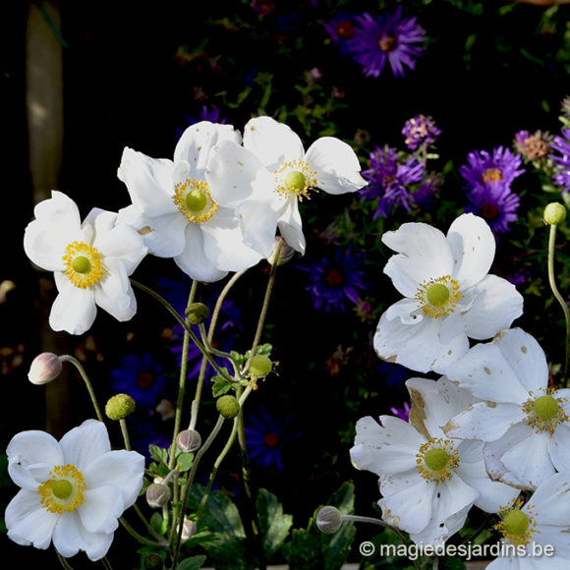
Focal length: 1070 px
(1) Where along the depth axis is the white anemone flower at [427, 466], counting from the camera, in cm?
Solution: 44.9 centimeters
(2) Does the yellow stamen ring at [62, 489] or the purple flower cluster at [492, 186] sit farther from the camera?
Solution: the purple flower cluster
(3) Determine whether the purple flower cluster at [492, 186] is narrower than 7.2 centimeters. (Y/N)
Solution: Y
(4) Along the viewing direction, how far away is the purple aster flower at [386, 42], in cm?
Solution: 69.5 centimeters
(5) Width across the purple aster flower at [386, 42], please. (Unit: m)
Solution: 0.041 meters
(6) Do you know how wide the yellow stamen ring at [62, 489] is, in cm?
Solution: 2.0 centimeters
